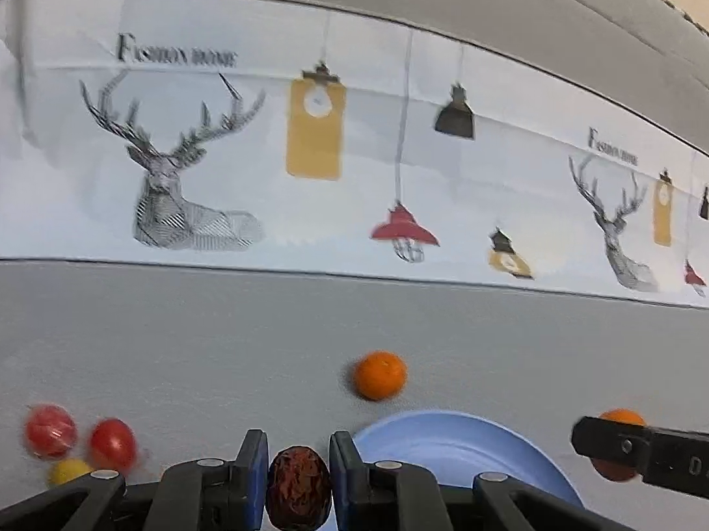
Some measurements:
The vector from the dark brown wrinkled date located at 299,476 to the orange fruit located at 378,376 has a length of 220 mm.
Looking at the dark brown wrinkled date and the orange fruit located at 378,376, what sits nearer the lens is the dark brown wrinkled date.
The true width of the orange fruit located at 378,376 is 39 mm.
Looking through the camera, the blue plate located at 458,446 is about 318 mm away.
